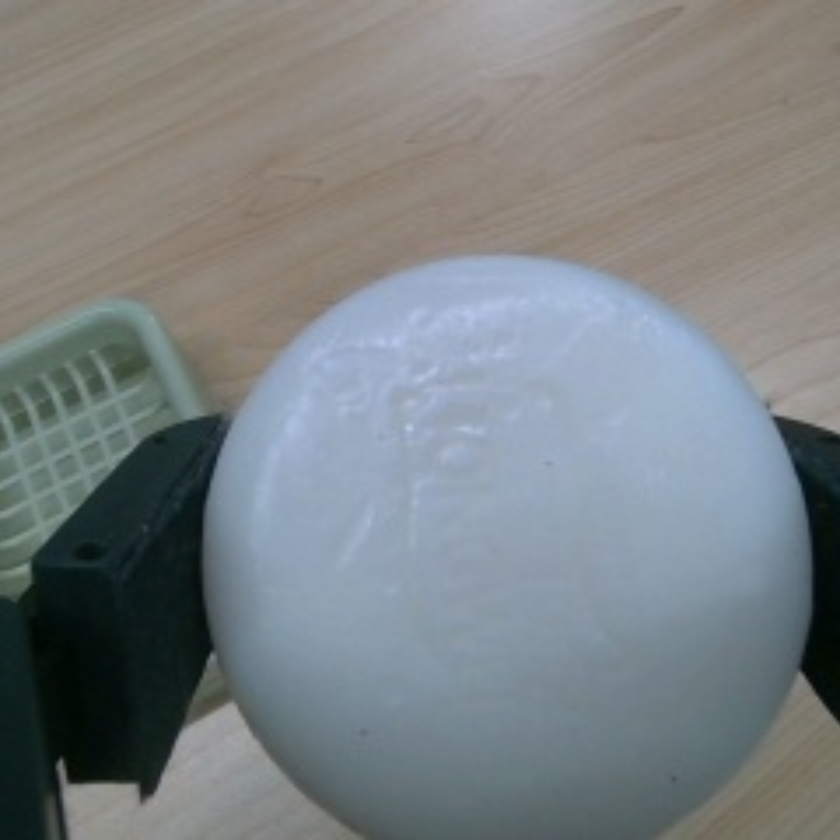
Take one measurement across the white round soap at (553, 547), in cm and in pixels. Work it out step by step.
Real span ~ 6.1 cm
Opposite edges: (208, 547), (806, 547)
Apparent span = 806 - 208 = 598 px
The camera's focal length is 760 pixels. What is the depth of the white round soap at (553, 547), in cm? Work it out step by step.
Distance from the camera = focal length * real span / apparent span = 760 * 6.1 / 598 = 7.8 cm
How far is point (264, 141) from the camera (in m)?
0.30
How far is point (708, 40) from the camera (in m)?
0.31
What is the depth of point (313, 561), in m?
0.07
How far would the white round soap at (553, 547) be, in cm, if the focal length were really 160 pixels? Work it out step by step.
Distance from the camera = focal length * real span / apparent span = 160 * 6.1 / 598 = 1.6 cm
